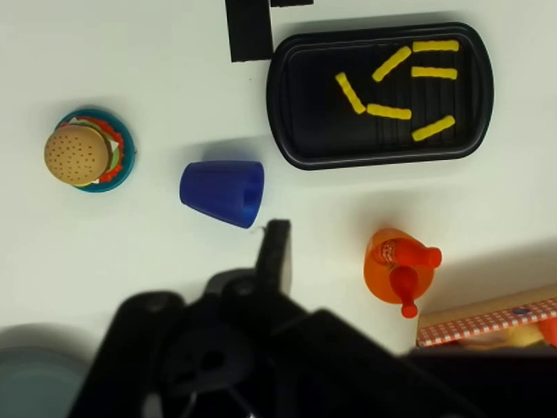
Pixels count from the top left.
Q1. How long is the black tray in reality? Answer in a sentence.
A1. The estimate for the length of the black tray is 25.8 cm.

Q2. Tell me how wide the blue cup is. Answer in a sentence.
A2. The span of the blue cup from edge to edge is 6.5 cm.

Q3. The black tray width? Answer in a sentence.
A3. Side to side, the width of the black tray is about 15.2 cm.

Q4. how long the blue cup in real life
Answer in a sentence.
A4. The longest visible dimension of the blue cup is 9.4 cm.

